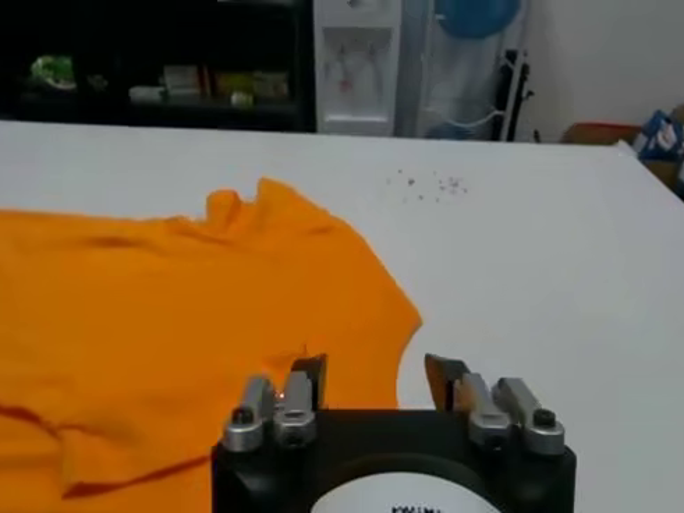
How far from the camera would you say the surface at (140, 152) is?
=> 27.1 inches
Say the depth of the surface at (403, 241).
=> 19.4 inches
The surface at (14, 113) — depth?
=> 64.8 inches
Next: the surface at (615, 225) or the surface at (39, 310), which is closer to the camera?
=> the surface at (39, 310)
